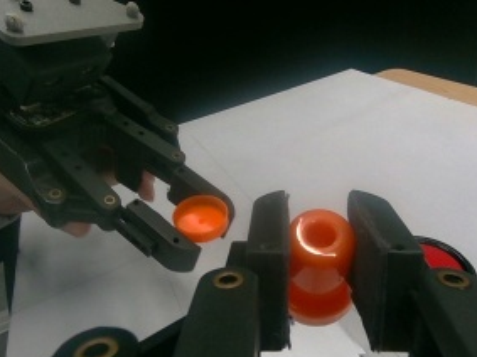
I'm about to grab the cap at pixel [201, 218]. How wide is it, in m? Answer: 0.026 metres.
